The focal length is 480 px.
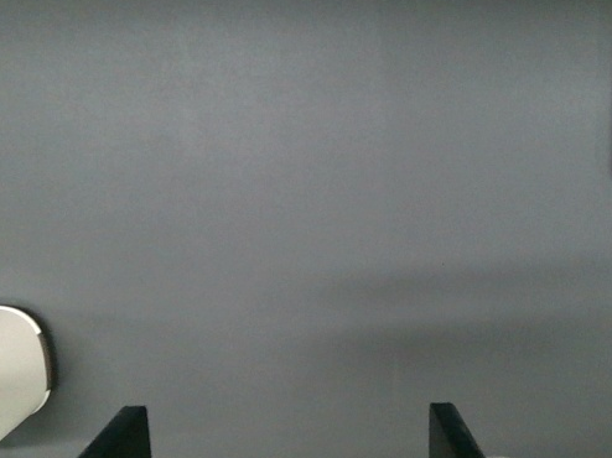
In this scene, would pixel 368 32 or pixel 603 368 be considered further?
pixel 603 368

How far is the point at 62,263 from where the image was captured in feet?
1.804

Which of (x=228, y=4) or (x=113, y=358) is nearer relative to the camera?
(x=228, y=4)

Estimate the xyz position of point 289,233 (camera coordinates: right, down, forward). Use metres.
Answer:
(-0.018, 0.005, 0.543)

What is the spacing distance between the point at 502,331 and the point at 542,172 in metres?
0.188

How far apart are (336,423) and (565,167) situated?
1.312 ft

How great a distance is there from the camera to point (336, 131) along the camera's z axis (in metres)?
0.528

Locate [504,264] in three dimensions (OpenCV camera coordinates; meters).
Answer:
(0.229, 0.041, 0.544)

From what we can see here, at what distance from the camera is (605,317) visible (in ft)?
1.807

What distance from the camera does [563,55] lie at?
514mm

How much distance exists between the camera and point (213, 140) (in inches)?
20.88

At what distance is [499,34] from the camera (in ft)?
1.682

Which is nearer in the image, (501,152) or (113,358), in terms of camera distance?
(501,152)

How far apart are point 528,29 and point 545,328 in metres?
0.337

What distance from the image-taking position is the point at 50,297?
1.821 ft

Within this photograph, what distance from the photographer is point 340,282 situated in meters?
0.549

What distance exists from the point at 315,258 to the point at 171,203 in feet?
0.561

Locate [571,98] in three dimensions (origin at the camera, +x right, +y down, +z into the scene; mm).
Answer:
(290, -143, 520)

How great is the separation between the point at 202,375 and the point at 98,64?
36.4cm

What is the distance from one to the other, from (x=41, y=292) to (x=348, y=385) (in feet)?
1.224

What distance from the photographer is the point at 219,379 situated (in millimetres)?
566
